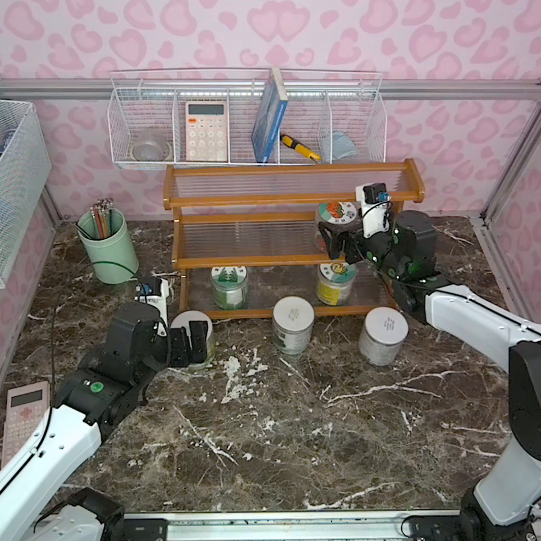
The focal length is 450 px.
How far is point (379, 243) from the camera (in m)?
0.79
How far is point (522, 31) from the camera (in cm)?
90.3
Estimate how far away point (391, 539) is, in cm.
76.6
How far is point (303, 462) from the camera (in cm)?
83.6
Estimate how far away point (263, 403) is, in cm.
90.6
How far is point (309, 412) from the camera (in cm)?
89.2
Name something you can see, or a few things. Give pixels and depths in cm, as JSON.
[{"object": "glass bowl in basket", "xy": [145, 150], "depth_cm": 98.0}, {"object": "blue book", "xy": [267, 123], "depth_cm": 90.5}, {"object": "bottom left green-lid jar", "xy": [229, 283], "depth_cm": 97.3}]
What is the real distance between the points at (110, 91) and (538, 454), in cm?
92.0
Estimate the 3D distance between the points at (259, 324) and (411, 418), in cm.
36.3
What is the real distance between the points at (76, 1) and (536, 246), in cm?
114.0
